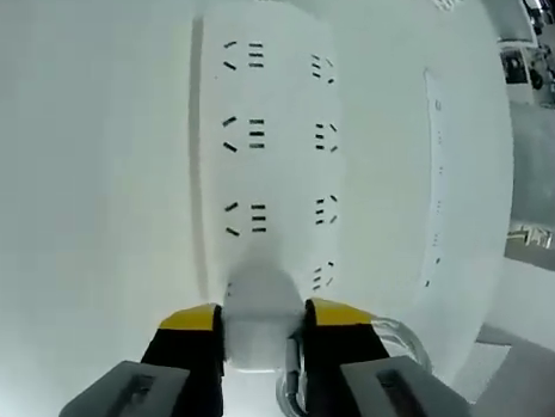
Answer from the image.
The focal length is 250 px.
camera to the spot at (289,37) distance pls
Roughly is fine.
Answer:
I'd say 12 cm.
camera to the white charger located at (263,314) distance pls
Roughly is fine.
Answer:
I'd say 9 cm.
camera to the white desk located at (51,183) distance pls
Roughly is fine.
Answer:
I'd say 11 cm.
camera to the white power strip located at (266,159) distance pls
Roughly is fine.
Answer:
I'd say 13 cm.
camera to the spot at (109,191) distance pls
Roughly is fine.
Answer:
I'd say 12 cm.
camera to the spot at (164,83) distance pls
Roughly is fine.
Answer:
I'd say 12 cm.
